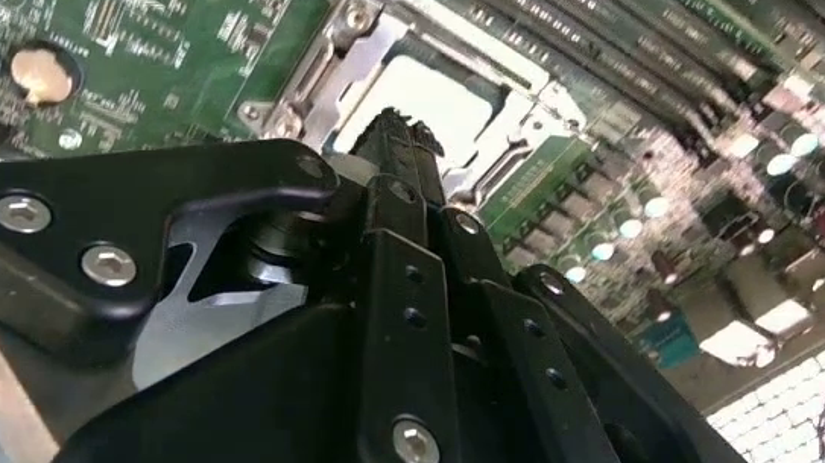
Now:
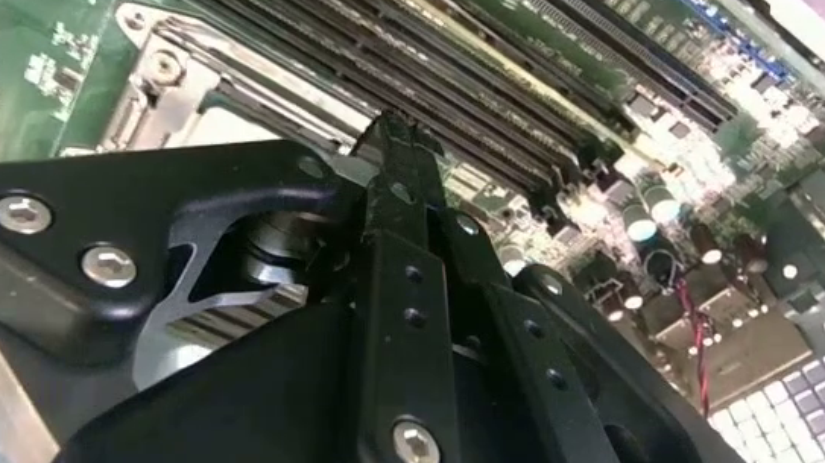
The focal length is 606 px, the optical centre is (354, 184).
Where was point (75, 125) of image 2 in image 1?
[255, 80]
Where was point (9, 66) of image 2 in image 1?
[204, 24]
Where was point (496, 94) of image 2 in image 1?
[656, 37]
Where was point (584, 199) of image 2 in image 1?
[736, 133]
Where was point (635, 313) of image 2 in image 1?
[762, 248]
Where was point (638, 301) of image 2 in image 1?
[770, 234]
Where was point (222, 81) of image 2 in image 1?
[408, 31]
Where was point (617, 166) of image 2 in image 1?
[768, 99]
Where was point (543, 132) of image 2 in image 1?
[694, 72]
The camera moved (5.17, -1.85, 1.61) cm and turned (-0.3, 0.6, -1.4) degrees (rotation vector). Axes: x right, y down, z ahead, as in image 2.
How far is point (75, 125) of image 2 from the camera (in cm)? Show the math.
Match in image 1: (255, 80)
Lens distortion: small
With the camera's turn undone = (255, 80) rotated by (0.3, -0.6, 1.4) degrees = (251, 74)
Parallax in x = 251 − 75 = 176 px
Pixels from centre = 251 − 354 = -103 px
Depth = (focal length × move right − pixels from centre × move ahead) ÷ parallax = (606 × 5.17 − (-103) × 1.61) ÷ 176 = (3133.02 − (-165.83)) ÷ 176 = 3298.85 ÷ 176 = 18.7 cm
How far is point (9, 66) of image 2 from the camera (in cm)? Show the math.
Match in image 1: (204, 24)
Lens distortion: small
With the camera's turn undone = (204, 24) rotated by (0.3, -0.6, 1.4) degrees = (201, 16)
Parallax in x = 201 − 9 = 192 px
Pixels from centre = 201 − 354 = -153 px
Depth = (focal length × move right − pixels from centre × move ahead) ÷ parallax = (606 × 5.17 − (-153) × 1.61) ÷ 192 = (3133.02 − (-246.33)) ÷ 192 = 3379.35 ÷ 192 = 17.6 cm
